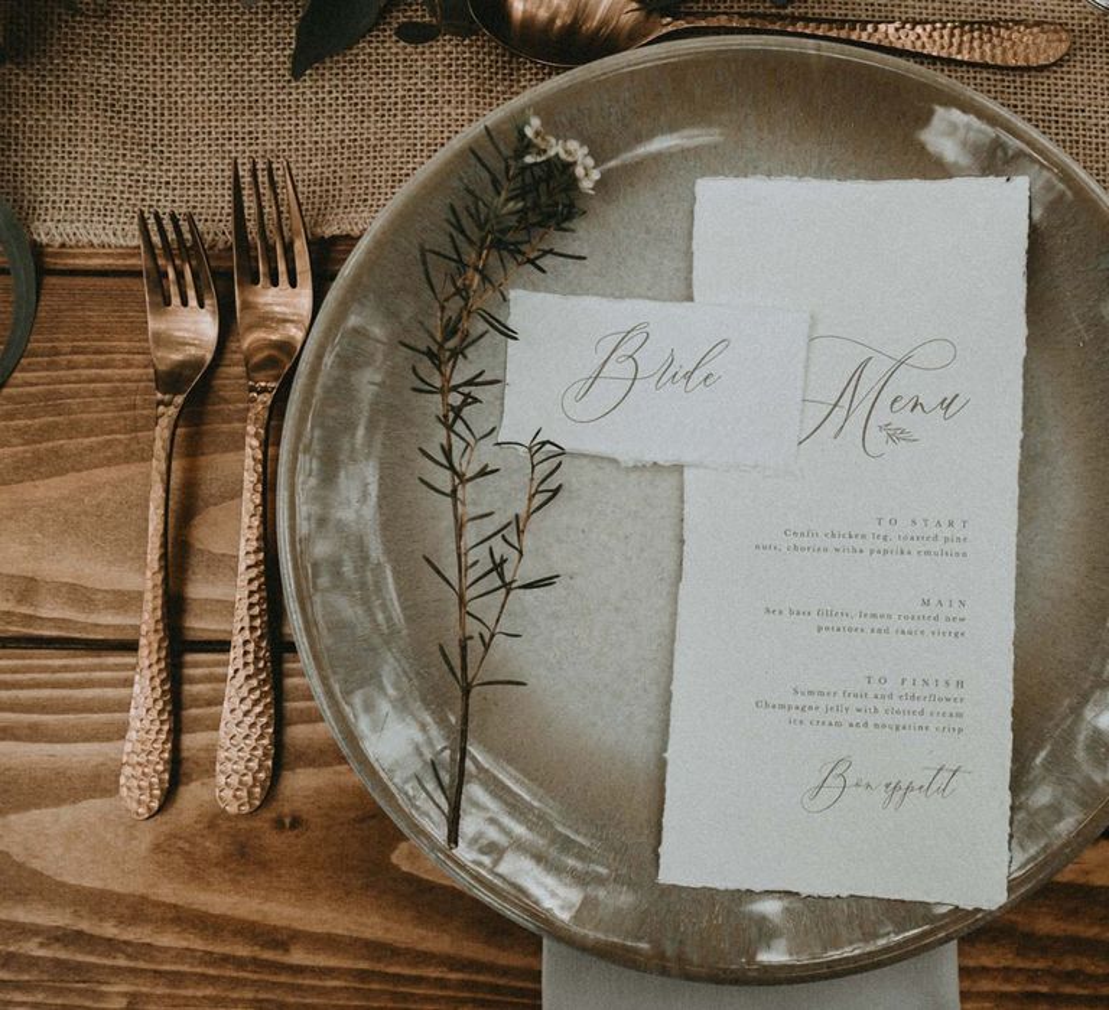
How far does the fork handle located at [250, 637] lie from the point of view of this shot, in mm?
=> 377 mm
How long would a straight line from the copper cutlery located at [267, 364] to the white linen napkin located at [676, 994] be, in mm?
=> 233 mm
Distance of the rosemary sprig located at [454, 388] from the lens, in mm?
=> 349 mm
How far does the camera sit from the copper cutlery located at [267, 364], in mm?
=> 380 mm
